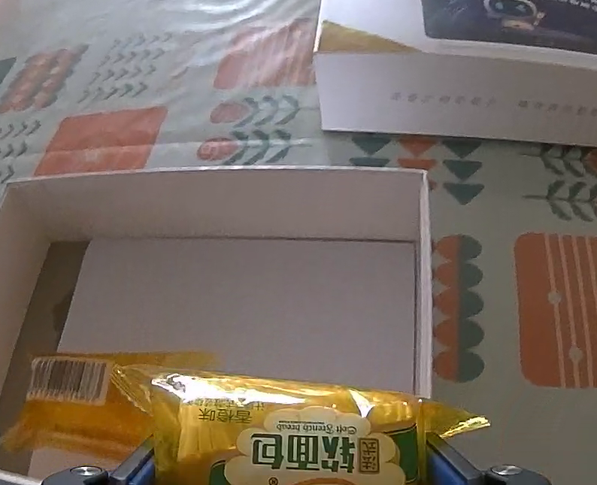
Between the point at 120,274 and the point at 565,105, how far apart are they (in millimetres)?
310

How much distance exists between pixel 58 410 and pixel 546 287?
0.914 feet

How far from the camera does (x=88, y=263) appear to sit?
345mm

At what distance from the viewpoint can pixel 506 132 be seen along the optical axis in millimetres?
367

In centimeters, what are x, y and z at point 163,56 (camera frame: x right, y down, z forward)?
(-12.3, -17.4, 48.6)

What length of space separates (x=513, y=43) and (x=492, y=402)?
0.738ft

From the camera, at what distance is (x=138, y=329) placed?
31.4 cm

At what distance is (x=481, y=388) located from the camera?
0.279 m

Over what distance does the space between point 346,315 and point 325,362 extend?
0.030m

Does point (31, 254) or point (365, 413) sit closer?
point (365, 413)

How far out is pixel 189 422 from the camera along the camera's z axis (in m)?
0.116

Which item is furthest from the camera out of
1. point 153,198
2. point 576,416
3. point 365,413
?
point 153,198

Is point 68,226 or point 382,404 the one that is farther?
point 68,226

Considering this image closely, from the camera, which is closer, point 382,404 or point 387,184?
point 382,404

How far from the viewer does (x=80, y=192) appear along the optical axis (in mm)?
317

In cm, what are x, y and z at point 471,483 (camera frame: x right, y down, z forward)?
(3.2, 4.4, 9.4)

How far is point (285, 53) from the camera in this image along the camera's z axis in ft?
1.518

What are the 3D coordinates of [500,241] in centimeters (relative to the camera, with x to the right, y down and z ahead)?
(12.4, -0.2, 33.0)

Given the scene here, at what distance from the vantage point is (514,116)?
1.162ft

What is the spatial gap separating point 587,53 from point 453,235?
0.158 m

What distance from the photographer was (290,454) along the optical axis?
11.2cm

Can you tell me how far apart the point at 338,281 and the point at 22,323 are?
0.203 metres

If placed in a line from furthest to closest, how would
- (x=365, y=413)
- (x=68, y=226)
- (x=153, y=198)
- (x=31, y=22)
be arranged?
(x=31, y=22) > (x=68, y=226) > (x=153, y=198) > (x=365, y=413)
